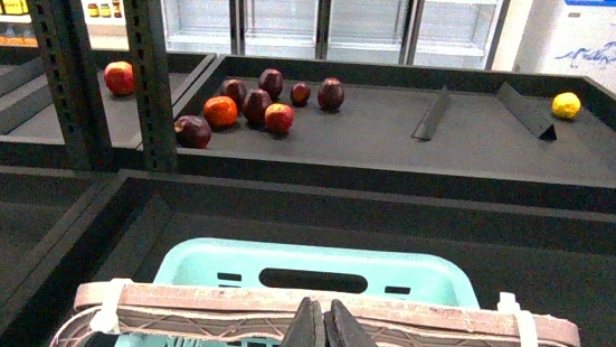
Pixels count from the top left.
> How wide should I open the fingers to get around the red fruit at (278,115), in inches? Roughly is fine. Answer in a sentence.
Side to side, the width of the red fruit at (278,115) is about 3 inches.
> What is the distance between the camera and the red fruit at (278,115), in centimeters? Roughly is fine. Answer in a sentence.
The red fruit at (278,115) is at a depth of 115 centimeters.
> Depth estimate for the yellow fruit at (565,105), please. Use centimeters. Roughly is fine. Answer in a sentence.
The range from the camera to the yellow fruit at (565,105) is 128 centimeters.
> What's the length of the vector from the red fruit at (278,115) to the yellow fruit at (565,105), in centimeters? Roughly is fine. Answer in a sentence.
A straight line from the red fruit at (278,115) to the yellow fruit at (565,105) would be 84 centimeters long.
